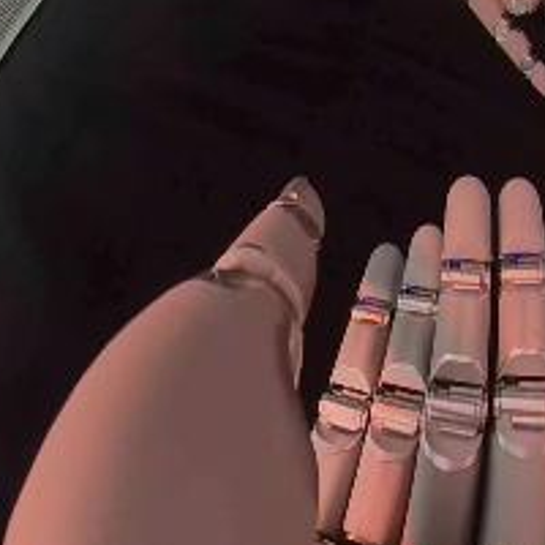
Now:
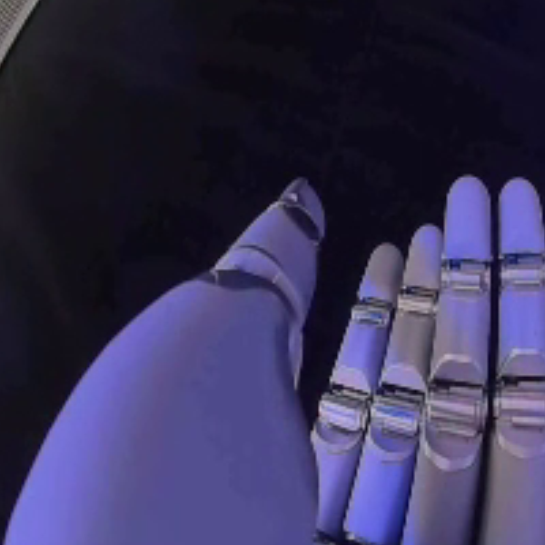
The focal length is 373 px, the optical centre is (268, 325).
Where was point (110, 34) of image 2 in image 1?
[102, 54]
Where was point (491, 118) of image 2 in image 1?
[473, 164]
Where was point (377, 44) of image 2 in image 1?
[364, 85]
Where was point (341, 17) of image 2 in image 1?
[331, 56]
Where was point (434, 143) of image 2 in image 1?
[416, 187]
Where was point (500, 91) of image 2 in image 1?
[483, 137]
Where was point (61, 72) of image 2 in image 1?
[52, 88]
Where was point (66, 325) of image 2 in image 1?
[46, 346]
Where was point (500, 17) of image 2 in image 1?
[486, 63]
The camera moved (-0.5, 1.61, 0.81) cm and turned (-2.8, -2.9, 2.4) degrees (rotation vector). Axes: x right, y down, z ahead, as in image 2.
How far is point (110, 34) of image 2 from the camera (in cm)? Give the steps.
Match in image 1: (102, 54)
Lens distortion: too large to triangulate
Depth by eye ~ 81.6 cm
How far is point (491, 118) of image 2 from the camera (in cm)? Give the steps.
Match in image 1: (473, 164)
Lens distortion: too large to triangulate
Depth by eye ~ 56.0 cm
